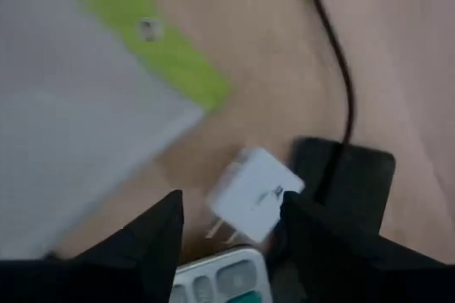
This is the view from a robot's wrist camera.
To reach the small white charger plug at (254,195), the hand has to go right.
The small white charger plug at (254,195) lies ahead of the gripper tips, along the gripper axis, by 3.7 cm.
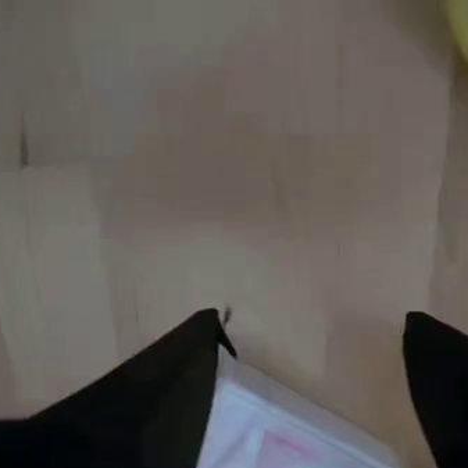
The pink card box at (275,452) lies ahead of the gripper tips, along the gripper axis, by 3.3 cm.
